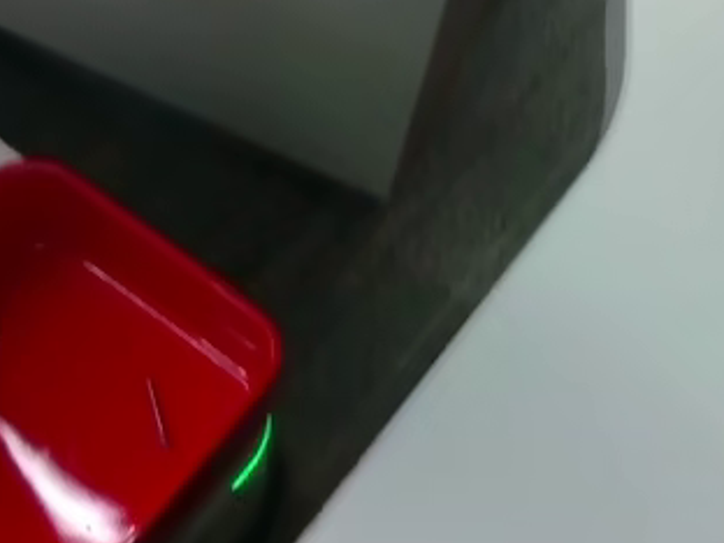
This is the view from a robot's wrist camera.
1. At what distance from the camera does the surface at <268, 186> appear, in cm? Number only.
113.0
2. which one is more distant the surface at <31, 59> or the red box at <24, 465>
surface at <31, 59>
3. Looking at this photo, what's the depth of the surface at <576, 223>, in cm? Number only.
24.2
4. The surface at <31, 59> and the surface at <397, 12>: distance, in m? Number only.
0.444
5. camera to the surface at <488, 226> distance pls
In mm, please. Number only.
1141
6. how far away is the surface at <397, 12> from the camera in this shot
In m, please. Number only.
0.801
